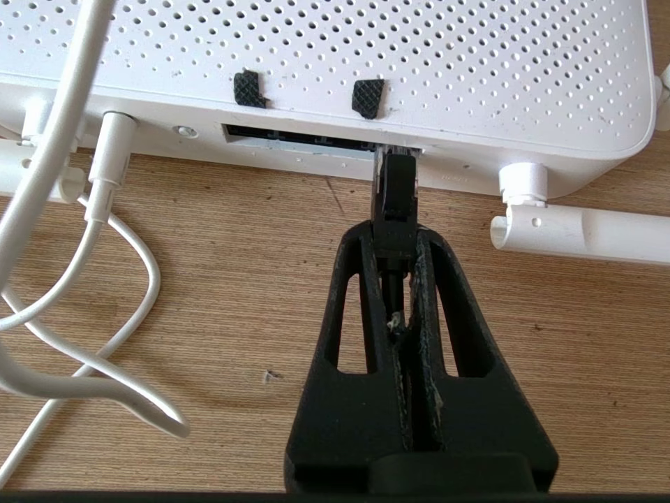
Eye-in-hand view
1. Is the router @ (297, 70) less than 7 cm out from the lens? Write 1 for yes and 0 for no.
0
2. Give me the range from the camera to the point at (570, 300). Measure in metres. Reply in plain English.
Looking through the camera, the point at (570, 300) is about 0.150 m away.
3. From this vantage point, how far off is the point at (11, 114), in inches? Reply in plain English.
The point at (11, 114) appears at a camera distance of 5.2 in.
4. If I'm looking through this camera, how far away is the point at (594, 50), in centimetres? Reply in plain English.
Seen from the camera, the point at (594, 50) lies at a depth of 12.8 cm.
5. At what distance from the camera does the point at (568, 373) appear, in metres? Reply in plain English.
From the lens, the point at (568, 373) is about 0.143 m away.
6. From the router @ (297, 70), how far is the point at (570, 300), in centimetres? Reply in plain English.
Measured in 3D, the distance from the router @ (297, 70) to the point at (570, 300) is 11.5 cm.
